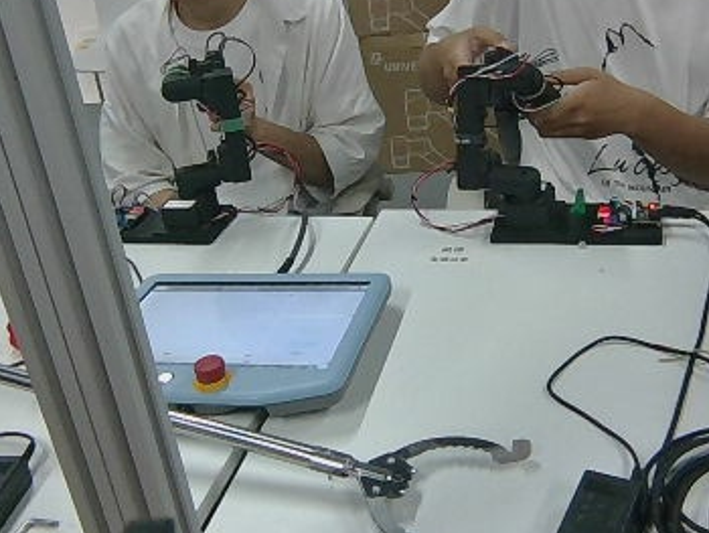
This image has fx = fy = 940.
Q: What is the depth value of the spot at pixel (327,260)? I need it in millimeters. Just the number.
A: 1137
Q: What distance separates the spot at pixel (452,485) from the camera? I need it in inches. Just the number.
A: 31
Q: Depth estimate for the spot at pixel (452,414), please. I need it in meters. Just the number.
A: 0.86
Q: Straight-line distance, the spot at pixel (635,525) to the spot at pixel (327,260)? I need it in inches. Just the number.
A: 21
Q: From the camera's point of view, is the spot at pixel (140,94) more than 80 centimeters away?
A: yes
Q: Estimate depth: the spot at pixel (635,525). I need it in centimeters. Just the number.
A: 69
